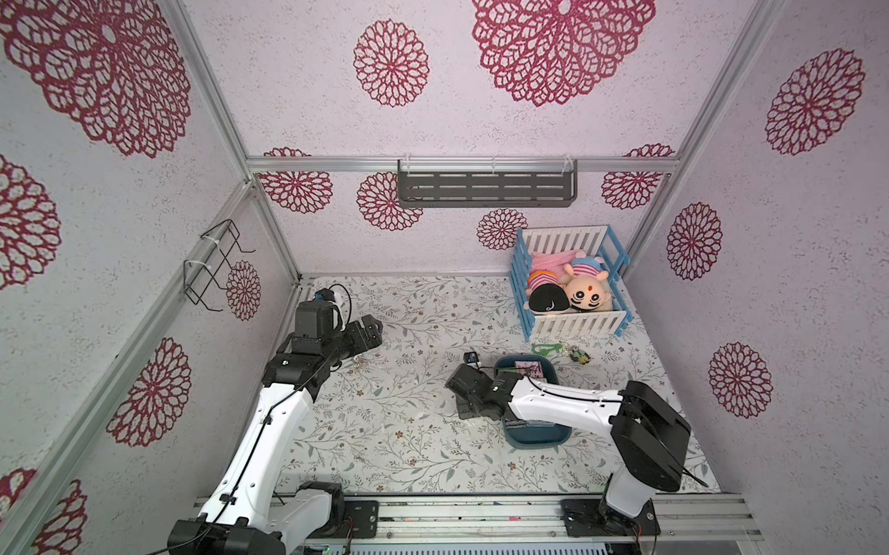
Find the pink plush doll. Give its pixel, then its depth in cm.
(549, 266), 113.9 cm
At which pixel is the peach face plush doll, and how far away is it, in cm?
(584, 279), 104.2 cm
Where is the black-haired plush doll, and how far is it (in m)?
(547, 296), 1.016 m
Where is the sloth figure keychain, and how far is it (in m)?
(581, 356), 1.009 m
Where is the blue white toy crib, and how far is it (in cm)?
(601, 241), 112.6 cm
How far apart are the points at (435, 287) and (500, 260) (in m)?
0.260
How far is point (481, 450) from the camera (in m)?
0.855
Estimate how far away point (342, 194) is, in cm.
104.3
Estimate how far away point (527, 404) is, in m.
0.574
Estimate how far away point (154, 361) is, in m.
0.673
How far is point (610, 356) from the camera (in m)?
1.029
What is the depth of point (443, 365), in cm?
101.1
